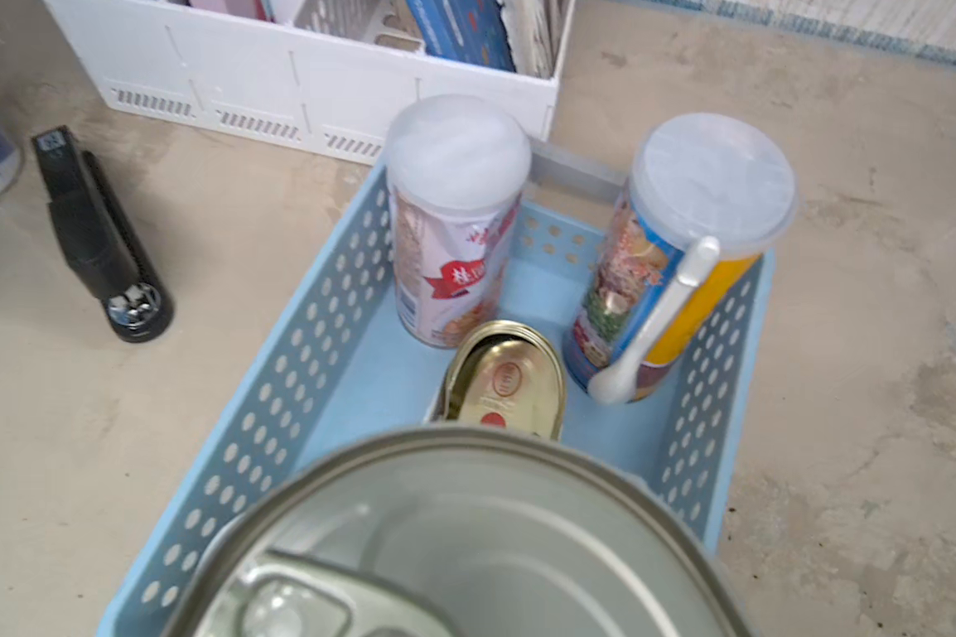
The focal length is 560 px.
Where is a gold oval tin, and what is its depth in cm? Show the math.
Location: (504, 388)
Opposite edges: (449, 366), (566, 385)
Size in the image = sqrt((566 - 449)**2 + (385 - 366)**2) = 119 px
True size ~ 6.4 cm
Depth = focal length * true size / size in the image = 560 * 6.4 / 119 = 30.1 cm
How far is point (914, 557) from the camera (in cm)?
31.7
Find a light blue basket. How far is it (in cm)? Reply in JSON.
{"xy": [345, 380], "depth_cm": 34.3}
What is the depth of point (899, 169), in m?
0.433
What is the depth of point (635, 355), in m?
0.281
